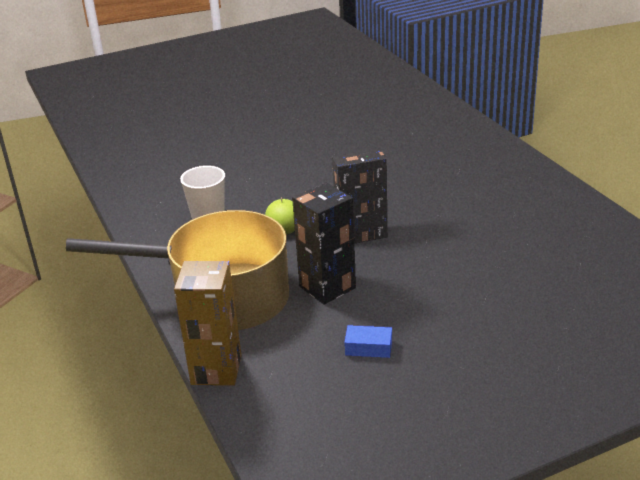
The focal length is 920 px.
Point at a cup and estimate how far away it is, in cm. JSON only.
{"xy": [204, 190], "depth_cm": 171.7}
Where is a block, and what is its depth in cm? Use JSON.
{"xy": [368, 341], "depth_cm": 145.3}
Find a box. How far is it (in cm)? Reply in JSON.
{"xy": [208, 322], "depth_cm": 135.7}
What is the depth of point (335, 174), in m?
1.666
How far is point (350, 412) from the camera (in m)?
1.362
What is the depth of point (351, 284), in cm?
160.4
